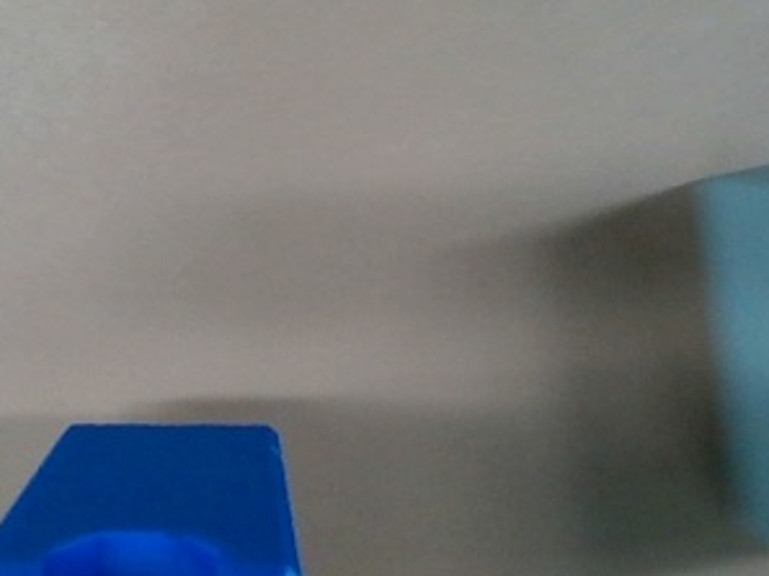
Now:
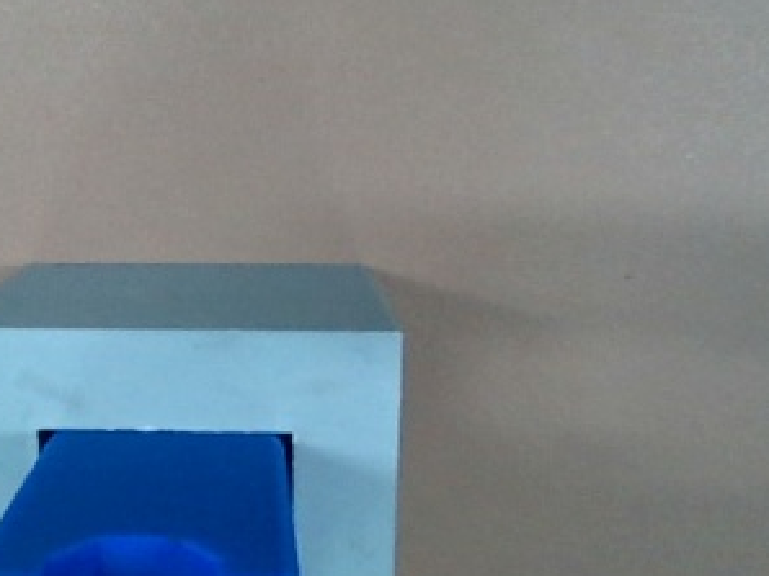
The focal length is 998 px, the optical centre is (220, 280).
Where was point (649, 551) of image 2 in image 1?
out of view
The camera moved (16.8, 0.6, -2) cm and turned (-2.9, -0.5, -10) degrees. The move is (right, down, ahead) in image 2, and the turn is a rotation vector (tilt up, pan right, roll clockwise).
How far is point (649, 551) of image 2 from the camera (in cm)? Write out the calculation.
In image 1: out of view, so can't triangulate
Depth: about 27.4 cm
